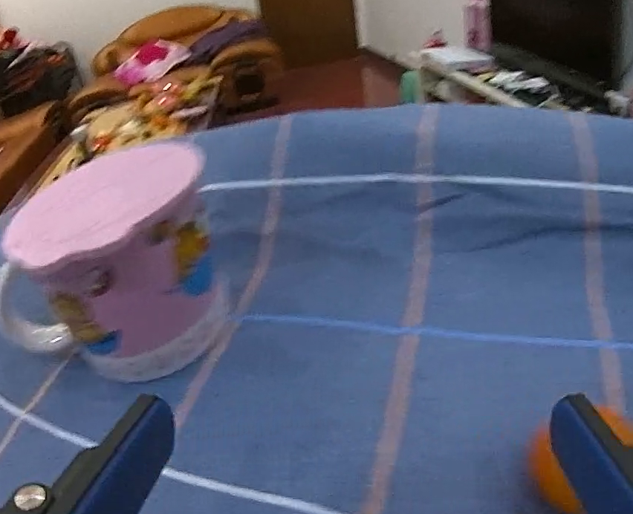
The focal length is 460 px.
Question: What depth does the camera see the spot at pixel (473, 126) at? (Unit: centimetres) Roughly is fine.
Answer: 24 cm

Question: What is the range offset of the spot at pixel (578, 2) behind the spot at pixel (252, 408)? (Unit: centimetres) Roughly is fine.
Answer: 100 cm

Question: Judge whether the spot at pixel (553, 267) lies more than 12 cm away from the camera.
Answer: yes

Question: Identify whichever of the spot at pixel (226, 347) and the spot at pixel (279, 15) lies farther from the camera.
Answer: the spot at pixel (279, 15)

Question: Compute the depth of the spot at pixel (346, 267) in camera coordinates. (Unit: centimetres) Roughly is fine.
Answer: 24 cm

